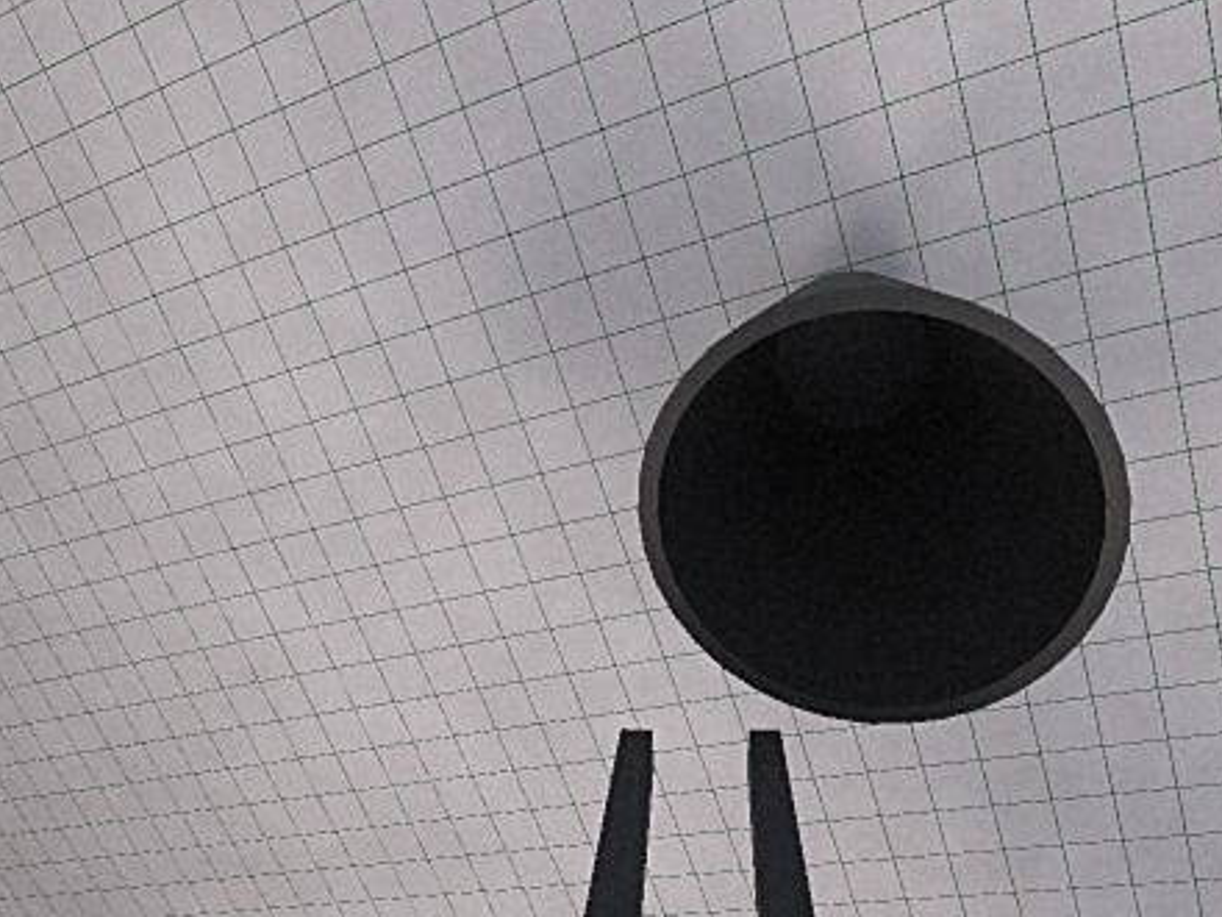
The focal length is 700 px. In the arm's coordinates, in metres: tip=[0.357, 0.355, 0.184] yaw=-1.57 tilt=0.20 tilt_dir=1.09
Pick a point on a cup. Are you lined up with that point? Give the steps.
Cup: pixel (884, 504)
Going straight down, the gripper lands at: (754, 517)
Error right in the picture ~ 0.033 m
Error up in the picture ~ 0.029 m
Picture right, in the arm's axes = (cos(yaw), sin(yaw)) = (cos(-1.57), sin(-1.57)) = (0.001, -1.000)
Picture up, in the arm's axes = (-sin(yaw), cos(yaw)) = (1.000, 0.001)
Move = error right * picture right + error up * picture up = 0.033 * (0.001, -1.000) + 0.029 * (1.000, 0.001) = (0.029, -0.033) m
Target = tip + move = (0.357, 0.355) + (0.029, -0.033) = (0.386, 0.322) m
Distance to move = sqrt(0.029**2 + (-0.033)**2) = 0.044 m
Lined up (within 0.02 m)? 0.044 >= 0.02, so no
